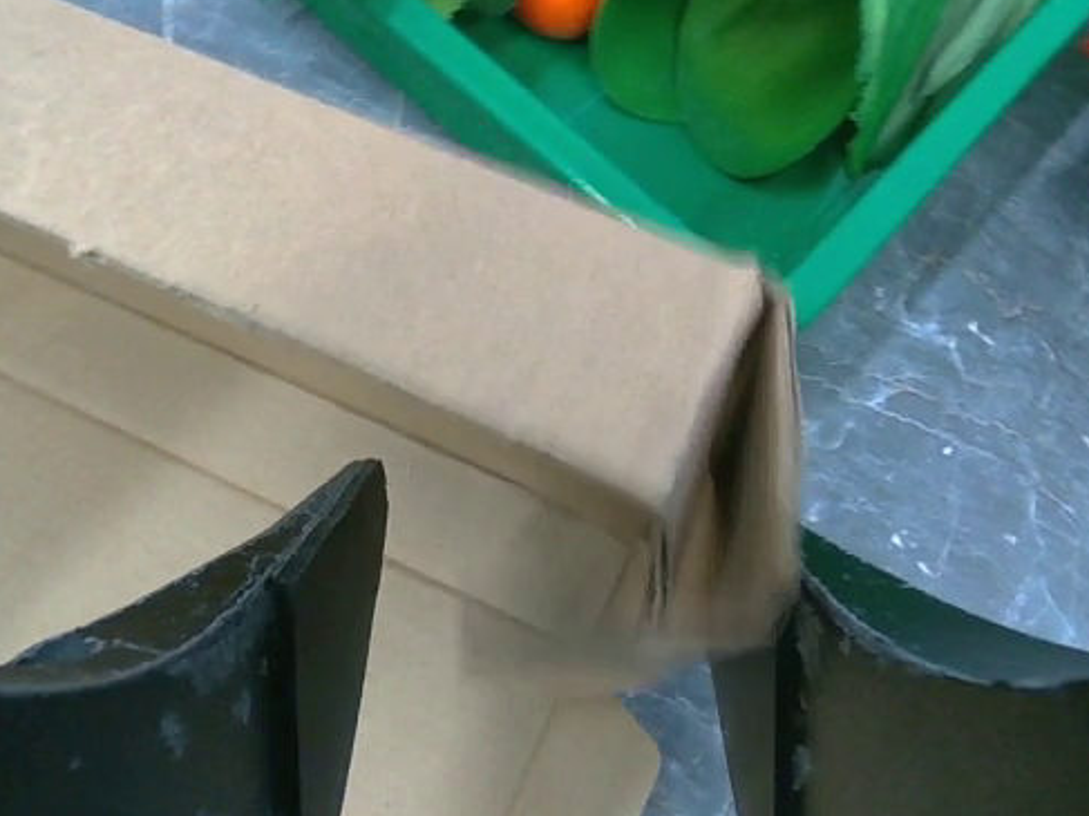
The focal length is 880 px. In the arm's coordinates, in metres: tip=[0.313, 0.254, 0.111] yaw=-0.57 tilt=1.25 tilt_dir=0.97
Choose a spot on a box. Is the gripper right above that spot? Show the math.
Box: at (200, 287)
Where the gripper would land: (532, 483)
Offset right in the image ≈ -0.049 m
Offset up in the image ≈ 0.019 m
Image right, in the arm's axes = (cos(yaw), sin(yaw)) = (cos(-0.57), sin(-0.57)) = (0.842, -0.540)
Image up, in the arm's axes = (-sin(yaw), cos(yaw)) = (0.540, 0.842)
Move = offset right × image right + offset up × image up = -0.049 × (0.842, -0.540) + 0.019 × (0.540, 0.842) = (-0.031, 0.042) m
Target = tip + move = (0.313, 0.254) + (-0.031, 0.042) = (0.282, 0.296) m
Distance to move = √((-0.031)² + 0.042²) = 0.052 m
Lined up (within 0.02 m)? 0.052 ≥ 0.02, so no
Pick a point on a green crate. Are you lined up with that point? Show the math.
Green crate: at (513, 95)
Where the gripper would land: (532, 483)
Offset right in the image ≈ -0.001 m
Offset up in the image ≈ 0.106 m
Image right, in the arm's axes = (cos(yaw), sin(yaw)) = (cos(-0.57), sin(-0.57)) = (0.842, -0.540)
Image up, in the arm's axes = (-sin(yaw), cos(yaw)) = (0.540, 0.842)
Move = offset right × image right + offset up × image up = -0.001 × (0.842, -0.540) + 0.106 × (0.540, 0.842) = (0.056, 0.090) m
Target = tip + move = (0.313, 0.254) + (0.056, 0.090) = (0.369, 0.344) m
Distance to move = √(0.056² + 0.090²) = 0.106 m
Lined up (within 0.02 m)? 0.106 ≥ 0.02, so no
